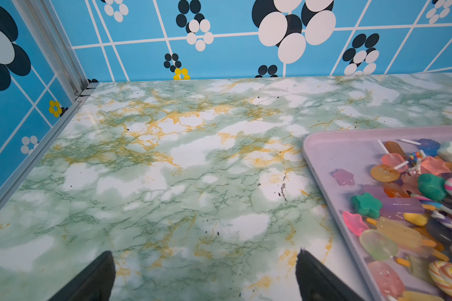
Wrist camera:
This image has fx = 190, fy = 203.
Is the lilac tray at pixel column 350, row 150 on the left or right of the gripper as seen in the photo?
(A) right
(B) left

A

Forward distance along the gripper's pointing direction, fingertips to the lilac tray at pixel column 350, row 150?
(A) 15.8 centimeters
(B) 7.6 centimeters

A

